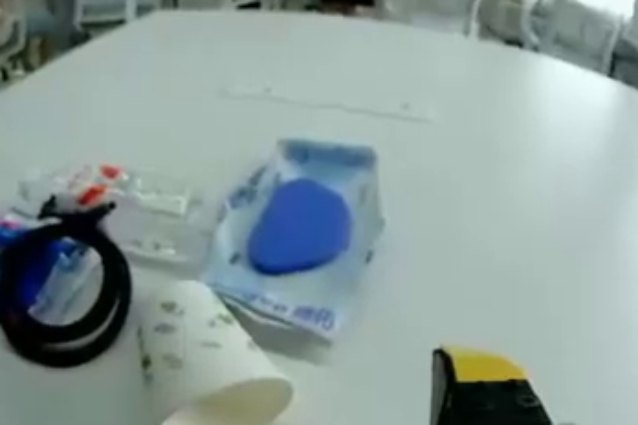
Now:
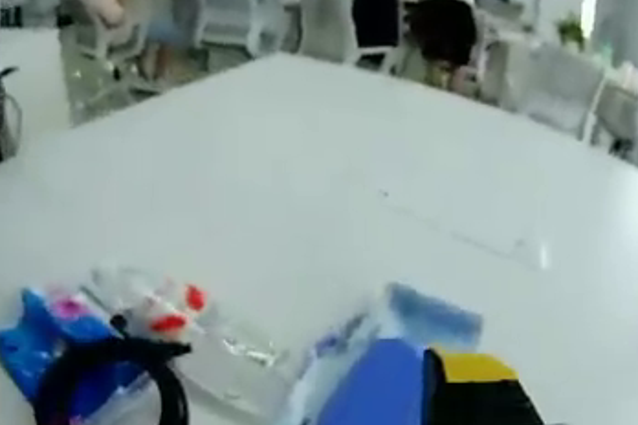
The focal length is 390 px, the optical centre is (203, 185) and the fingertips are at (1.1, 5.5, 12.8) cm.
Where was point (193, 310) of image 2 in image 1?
[110, 179]
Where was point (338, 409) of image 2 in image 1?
[264, 237]
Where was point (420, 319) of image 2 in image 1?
[318, 161]
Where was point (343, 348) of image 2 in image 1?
[253, 196]
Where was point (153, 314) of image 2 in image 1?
[76, 191]
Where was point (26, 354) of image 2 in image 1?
out of view
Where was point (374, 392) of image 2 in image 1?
[294, 219]
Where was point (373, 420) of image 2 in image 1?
[300, 238]
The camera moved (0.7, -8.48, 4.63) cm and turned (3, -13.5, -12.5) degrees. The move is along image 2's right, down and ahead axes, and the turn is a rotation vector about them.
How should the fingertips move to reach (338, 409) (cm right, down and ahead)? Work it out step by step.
Match in image 1: (264, 237)
Lens distortion: too large to triangulate
Depth: about 22.6 cm
Right of the camera: about 9.3 cm
Down from the camera: about 15.6 cm
From the fingertips = (right, down, depth) - fingertips = (9.3, 15.6, 22.6) - (1.1, 5.5, 12.8) = (8.2, 10.1, 9.8) cm
Between the fingers? no
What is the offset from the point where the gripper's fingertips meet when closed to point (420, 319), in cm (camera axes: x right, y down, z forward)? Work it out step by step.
Match in image 1: (318, 161)
Lens distortion: too large to triangulate
Depth: about 27.7 cm
Right of the camera: about 18.2 cm
Down from the camera: about 11.3 cm
From the fingertips = (right, down, depth) - fingertips = (18.2, 11.3, 27.7) - (1.1, 5.5, 12.8) = (17.1, 5.8, 14.9) cm
Between the fingers? no
